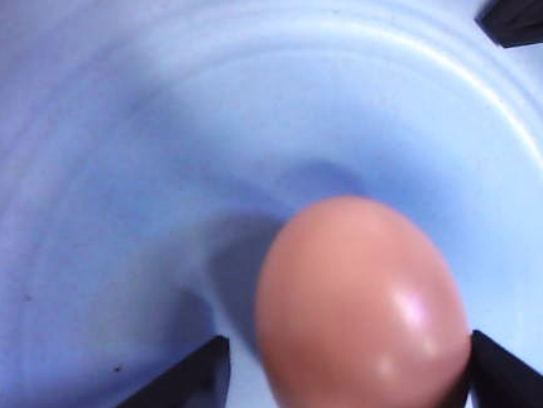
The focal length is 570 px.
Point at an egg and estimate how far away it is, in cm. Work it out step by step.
Pixel: (364, 334)
Edge pixels: (266, 372), (461, 302)
Size in pixels = sqrt((461 - 266)^2 + (372 - 302)^2) = 207 px
True size ≈ 4.2 cm
Depth = focal length * true size / size in pixels = 570 * 4.2 / 207 = 11.6 cm
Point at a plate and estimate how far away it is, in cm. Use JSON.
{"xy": [166, 78], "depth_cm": 13.3}
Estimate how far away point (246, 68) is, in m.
0.141
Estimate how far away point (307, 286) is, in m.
0.112
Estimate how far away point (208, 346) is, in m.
0.116
